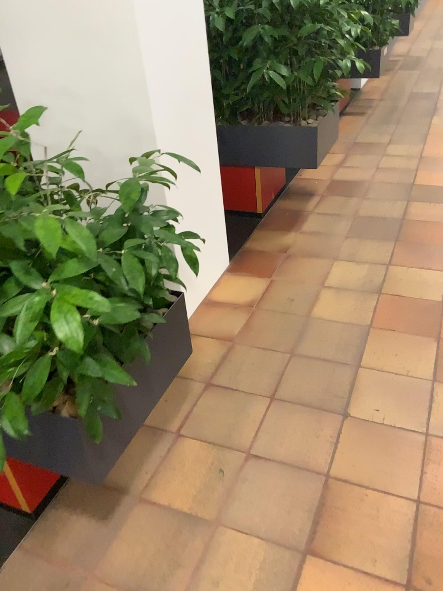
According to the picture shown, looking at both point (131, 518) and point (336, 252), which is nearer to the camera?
point (131, 518)

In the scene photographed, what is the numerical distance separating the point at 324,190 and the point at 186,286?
1437mm

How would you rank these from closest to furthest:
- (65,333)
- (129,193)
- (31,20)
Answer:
1. (65,333)
2. (129,193)
3. (31,20)

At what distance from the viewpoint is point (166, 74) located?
1.85 metres

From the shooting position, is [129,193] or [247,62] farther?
[247,62]

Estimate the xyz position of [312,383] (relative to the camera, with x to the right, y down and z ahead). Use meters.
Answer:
(0.33, 0.32, 1.89)

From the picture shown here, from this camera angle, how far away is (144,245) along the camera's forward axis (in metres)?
1.17

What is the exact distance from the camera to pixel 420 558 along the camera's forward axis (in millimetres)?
1331

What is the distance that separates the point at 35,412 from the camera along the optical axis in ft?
3.29

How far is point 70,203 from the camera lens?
106 centimetres

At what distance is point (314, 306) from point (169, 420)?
0.84 meters

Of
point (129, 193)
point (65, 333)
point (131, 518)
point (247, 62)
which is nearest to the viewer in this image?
point (65, 333)

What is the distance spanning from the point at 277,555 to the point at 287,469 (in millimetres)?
272

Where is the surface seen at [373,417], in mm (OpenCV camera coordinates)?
(500, 401, 1723)

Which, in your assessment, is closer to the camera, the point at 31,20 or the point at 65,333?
the point at 65,333

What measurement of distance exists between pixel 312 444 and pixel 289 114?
69.3 inches

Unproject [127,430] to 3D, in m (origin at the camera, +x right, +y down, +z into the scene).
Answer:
(-0.24, 0.34, 1.34)

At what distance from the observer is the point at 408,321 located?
6.96 feet

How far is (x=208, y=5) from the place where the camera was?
2.57 m

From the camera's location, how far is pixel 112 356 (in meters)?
1.20

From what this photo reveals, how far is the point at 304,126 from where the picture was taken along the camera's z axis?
8.95 feet

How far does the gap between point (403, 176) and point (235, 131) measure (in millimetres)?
1258

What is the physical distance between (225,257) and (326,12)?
1.25 m
